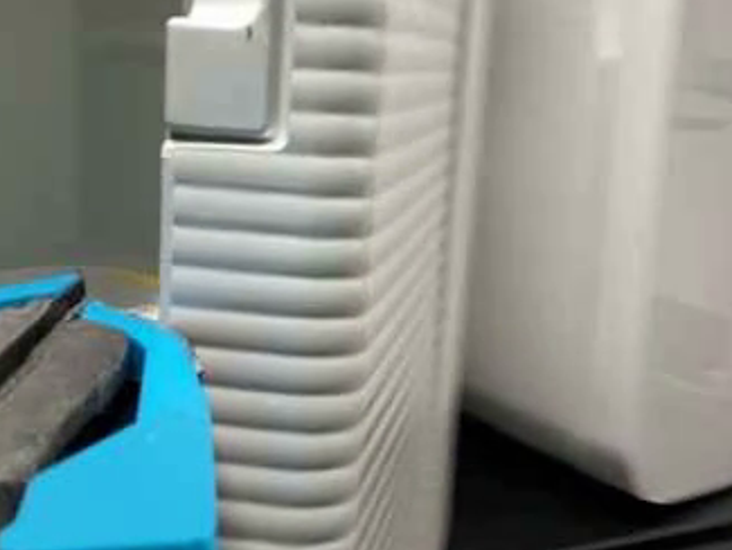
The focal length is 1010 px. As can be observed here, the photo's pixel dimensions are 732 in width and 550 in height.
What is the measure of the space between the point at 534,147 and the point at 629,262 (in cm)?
6.5

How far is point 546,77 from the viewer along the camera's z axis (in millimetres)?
419

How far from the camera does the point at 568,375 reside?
43.2 centimetres

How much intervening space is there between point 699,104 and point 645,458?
142mm

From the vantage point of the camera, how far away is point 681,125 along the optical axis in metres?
0.378

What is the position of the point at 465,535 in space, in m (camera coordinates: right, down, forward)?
(0.039, 0.103, 0.408)

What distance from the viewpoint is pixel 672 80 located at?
1.224 ft

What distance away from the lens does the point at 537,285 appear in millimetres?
438

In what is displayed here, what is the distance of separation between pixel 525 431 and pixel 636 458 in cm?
6.0

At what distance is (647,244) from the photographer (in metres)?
0.392

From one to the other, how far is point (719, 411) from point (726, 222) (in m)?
0.084

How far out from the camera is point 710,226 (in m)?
0.399

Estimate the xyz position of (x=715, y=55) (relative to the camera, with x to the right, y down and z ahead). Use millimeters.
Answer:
(130, -82, 377)

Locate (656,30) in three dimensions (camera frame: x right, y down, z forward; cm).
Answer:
(10.8, -9.1, 37.5)

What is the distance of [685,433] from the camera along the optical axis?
0.423 metres

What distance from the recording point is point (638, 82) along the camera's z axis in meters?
0.384
